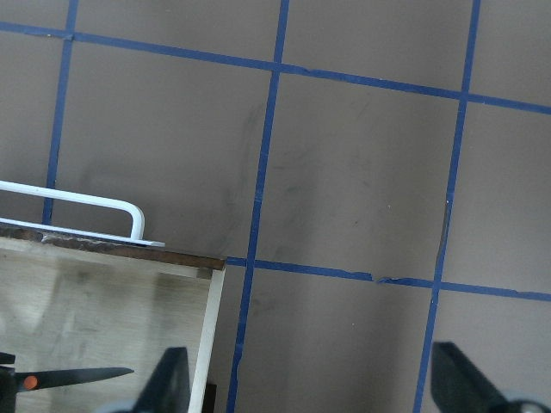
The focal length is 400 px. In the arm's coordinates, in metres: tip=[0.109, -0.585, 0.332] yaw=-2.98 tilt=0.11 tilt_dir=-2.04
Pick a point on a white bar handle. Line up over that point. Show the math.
White bar handle: pixel (12, 187)
Where the gripper would land: (270, 254)
Error right in the image ~ -0.223 m
Error up in the image ~ 0.079 m
Image right, in the arm's axes = (cos(yaw), sin(yaw)) = (cos(-2.98), sin(-2.98)) = (-0.987, -0.161)
Image up, in the arm's axes = (-sin(yaw), cos(yaw)) = (0.161, -0.987)
Move = error right * image right + error up * image up = -0.223 * (-0.987, -0.161) + 0.079 * (0.161, -0.987) = (0.233, -0.042) m
Target = tip + move = (0.109, -0.585) + (0.233, -0.042) = (0.342, -0.627) m
Length of the move = sqrt(0.233**2 + (-0.042)**2) = 0.237 m
Already lined up (within 0.02 m)? 0.237 >= 0.02, so no
